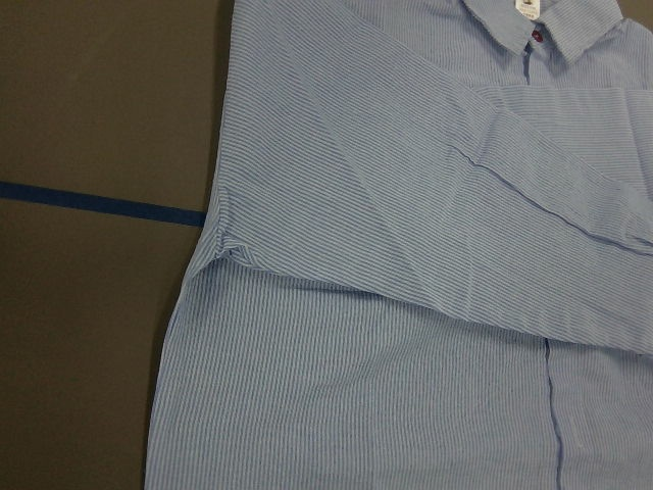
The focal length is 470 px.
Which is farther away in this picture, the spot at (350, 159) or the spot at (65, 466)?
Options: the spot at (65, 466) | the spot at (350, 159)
the spot at (350, 159)
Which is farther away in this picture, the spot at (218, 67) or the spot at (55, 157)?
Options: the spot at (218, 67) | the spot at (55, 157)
the spot at (218, 67)
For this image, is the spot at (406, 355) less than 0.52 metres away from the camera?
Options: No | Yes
Yes
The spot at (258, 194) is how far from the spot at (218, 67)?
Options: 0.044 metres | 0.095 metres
0.095 metres
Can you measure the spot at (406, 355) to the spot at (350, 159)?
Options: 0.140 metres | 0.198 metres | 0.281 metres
0.140 metres
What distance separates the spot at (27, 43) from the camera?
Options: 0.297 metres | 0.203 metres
0.297 metres
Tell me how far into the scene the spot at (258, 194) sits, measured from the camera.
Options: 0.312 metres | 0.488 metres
0.312 metres
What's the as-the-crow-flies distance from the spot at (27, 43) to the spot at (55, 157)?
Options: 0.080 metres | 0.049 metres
0.080 metres
